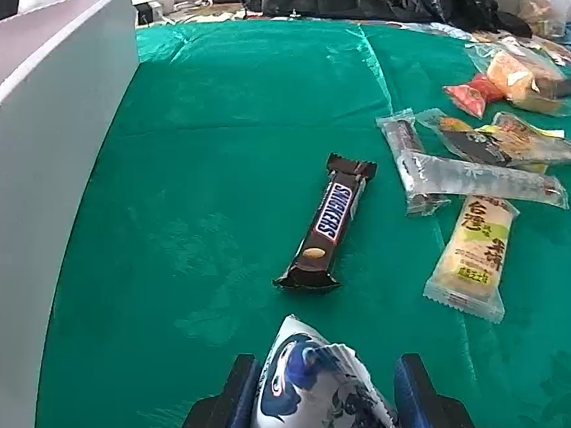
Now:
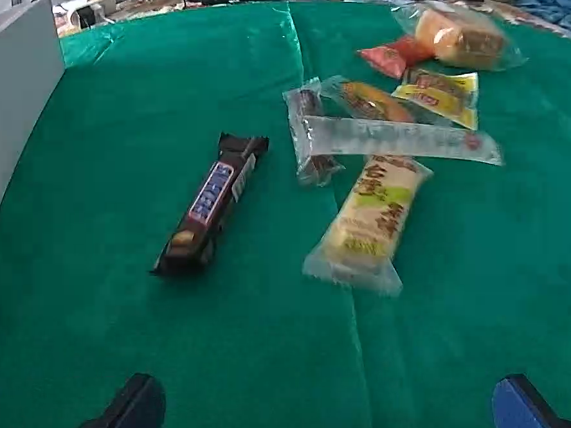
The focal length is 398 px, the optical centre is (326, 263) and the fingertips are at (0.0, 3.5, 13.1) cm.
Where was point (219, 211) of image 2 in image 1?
[342, 230]
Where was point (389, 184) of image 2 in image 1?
[490, 221]
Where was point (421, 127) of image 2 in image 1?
[512, 172]
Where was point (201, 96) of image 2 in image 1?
[295, 111]
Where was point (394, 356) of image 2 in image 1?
[500, 376]
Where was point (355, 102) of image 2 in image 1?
[452, 140]
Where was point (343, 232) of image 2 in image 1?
[458, 262]
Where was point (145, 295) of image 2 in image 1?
[266, 303]
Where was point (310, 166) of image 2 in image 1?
[419, 198]
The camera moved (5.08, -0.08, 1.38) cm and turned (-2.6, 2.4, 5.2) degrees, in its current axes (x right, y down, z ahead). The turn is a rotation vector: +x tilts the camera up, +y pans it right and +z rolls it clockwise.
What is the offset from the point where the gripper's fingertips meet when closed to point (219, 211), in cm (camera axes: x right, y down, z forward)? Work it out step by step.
Match in image 1: (342, 230)
Lens distortion: small
Without the rotation = (342, 230) rotated by (2.6, -2.4, -5.2) degrees = (321, 211)
Parallax in x = 321 − 219 = 102 px
Pixels from centre = 321 − 326 = -5 px
Depth = (focal length × move right − pixels from centre × move ahead) / parallax = (398 × 5.08 − (-5) × 1.38) / 102 = (2021.84 − (-6.9)) / 102 = 2028.74 / 102 = 19.9 cm
Right of the camera ≈ -5.5 cm
Down from the camera ≈ -2.7 cm
Offset = (right, down, depth) − fingertips = (-5.5, -2.7, 19.9) − (0.0, 3.5, 13.1) = (-5.5, -6.2, 6.8) cm
Between the fingers? no
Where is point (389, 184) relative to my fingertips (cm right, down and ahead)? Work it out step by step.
Match in image 1: (490, 221)
Lens distortion: too large to triangulate
Estimated depth ≈ 20.7 cm
Right of the camera ≈ 3.4 cm
Down from the camera ≈ -4.2 cm
Offset = (right, down, depth) − fingertips = (3.4, -4.2, 20.7) − (0.0, 3.5, 13.1) = (3.4, -7.7, 7.6) cm
Between the fingers? no
